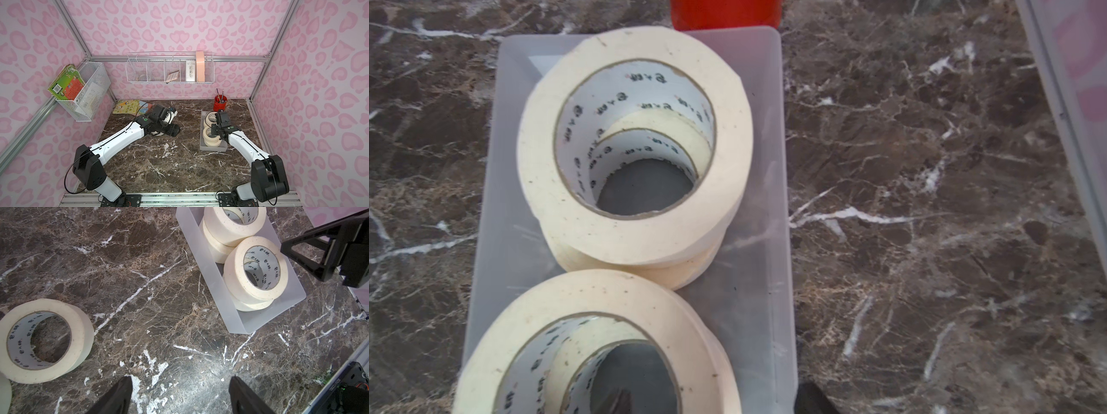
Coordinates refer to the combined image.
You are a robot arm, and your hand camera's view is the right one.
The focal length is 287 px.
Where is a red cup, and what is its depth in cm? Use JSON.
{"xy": [726, 7], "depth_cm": 19.5}
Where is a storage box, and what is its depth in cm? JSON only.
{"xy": [765, 233], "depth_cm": 20.8}
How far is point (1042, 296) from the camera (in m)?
0.20
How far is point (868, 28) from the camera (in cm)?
23.7
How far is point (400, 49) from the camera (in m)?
0.24
